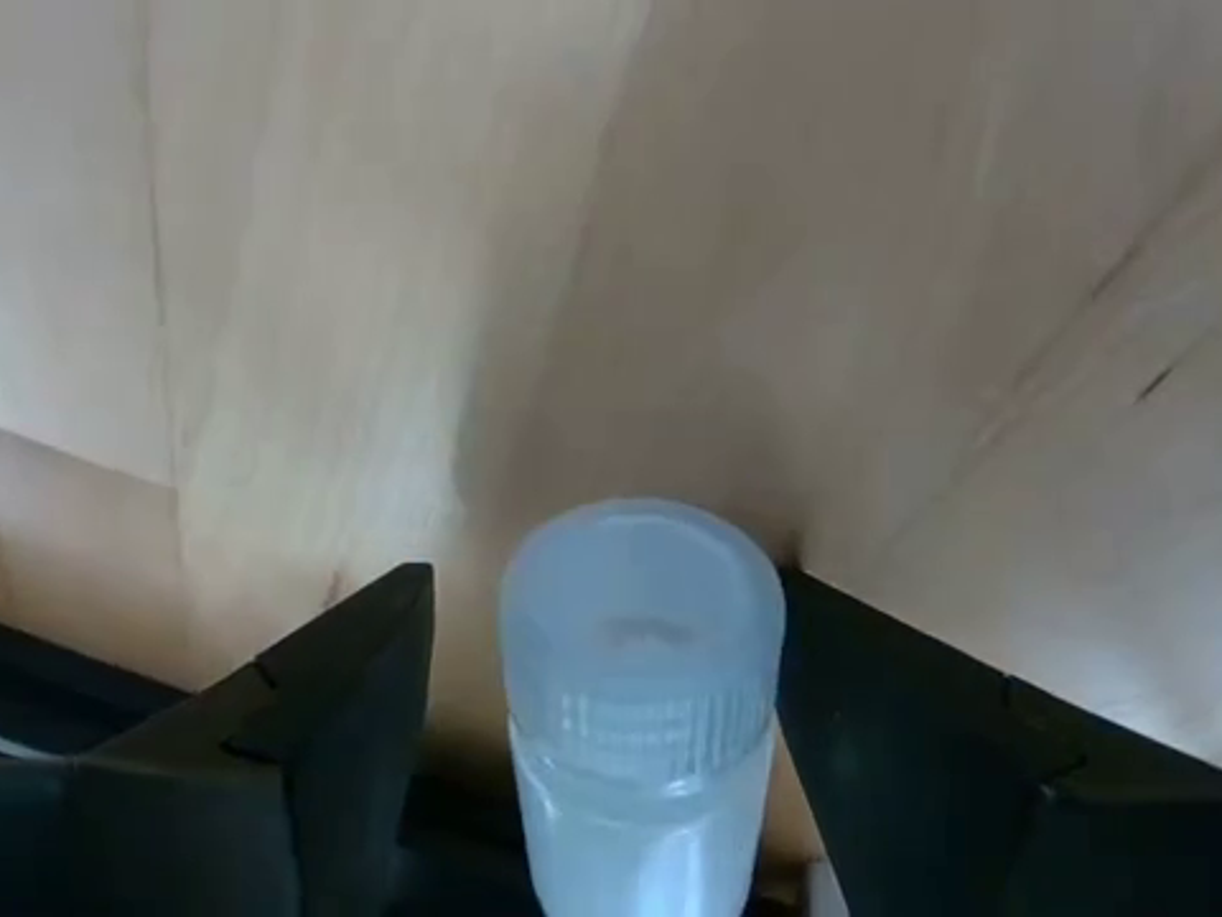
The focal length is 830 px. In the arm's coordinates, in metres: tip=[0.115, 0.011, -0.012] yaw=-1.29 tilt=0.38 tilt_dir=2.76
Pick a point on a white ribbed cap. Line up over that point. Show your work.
White ribbed cap: pixel (642, 612)
Where the gripper would land: (605, 610)
Offset right in the picture ~ 0.005 m
Offset up in the picture ~ 0.011 m
Picture right, in the arm's axes = (cos(yaw), sin(yaw)) = (cos(-1.29), sin(-1.29)) = (0.277, -0.961)
Picture up, in the arm's axes = (-sin(yaw), cos(yaw)) = (0.961, 0.277)
Move = offset right * picture right + offset up * picture up = 0.005 * (0.277, -0.961) + 0.011 * (0.961, 0.277) = (0.012, -0.002) m
Goal = tip + move = (0.115, 0.011) + (0.012, -0.002) = (0.127, 0.009) m
Distance to move = sqrt(0.012**2 + (-0.002)**2) = 0.012 m
Lined up before the move (within 0.02 m)? 0.012 < 0.02, so yes
